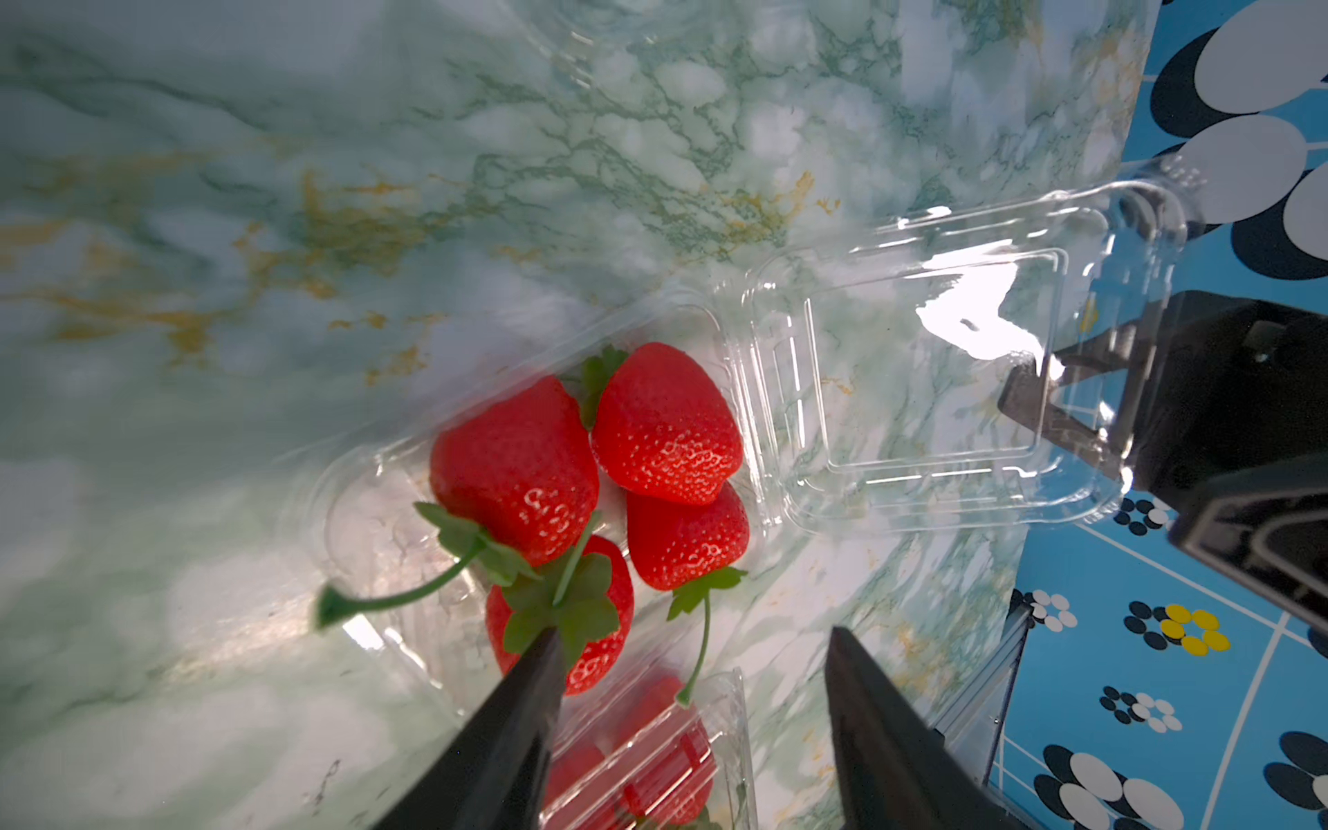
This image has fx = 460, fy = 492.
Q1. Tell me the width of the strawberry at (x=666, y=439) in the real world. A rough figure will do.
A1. Somewhere near 4 cm.

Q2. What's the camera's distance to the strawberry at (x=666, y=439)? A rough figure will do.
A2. It's 12 cm away.

